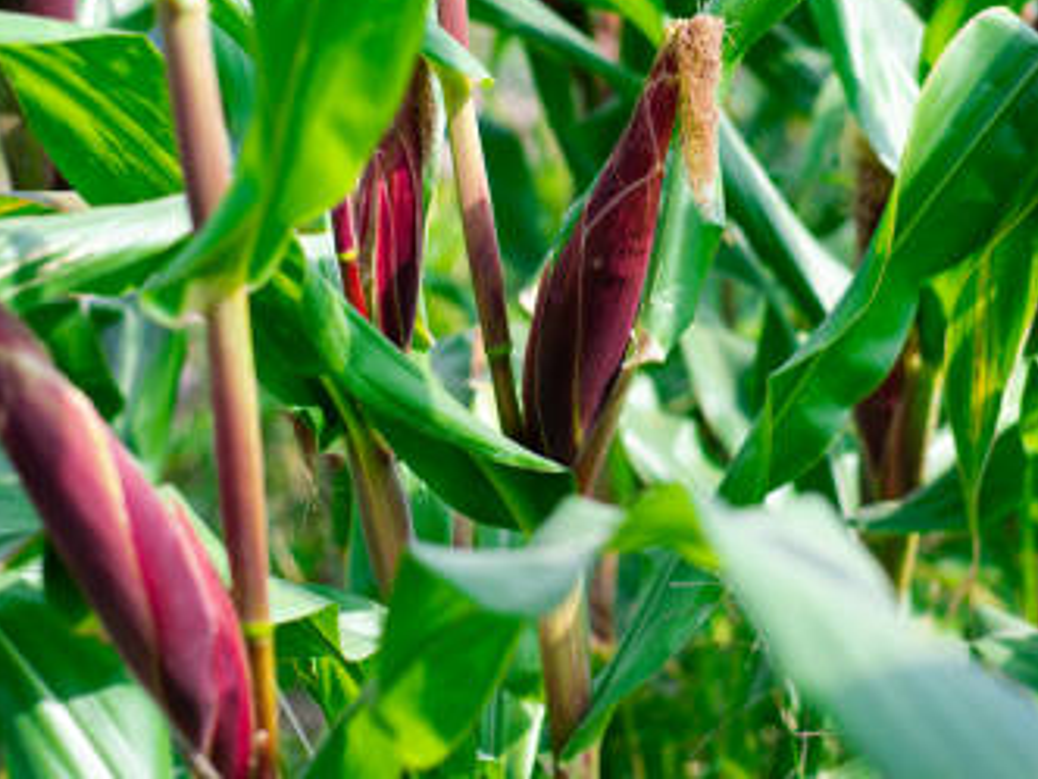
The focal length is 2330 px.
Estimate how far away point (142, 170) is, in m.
1.080
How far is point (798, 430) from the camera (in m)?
1.128
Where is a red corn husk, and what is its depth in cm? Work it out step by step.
Pixel: (617, 245)
Endpoints: (536, 448), (708, 17)
Span in pixels = sqrt((708 - 536)^2 + (448 - 17)^2) = 464 px
True span: about 20.9 cm
Distance = focal length * true span / span in pixels = 2330 * 20.9 / 464 = 105.0 cm
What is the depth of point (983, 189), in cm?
110.0
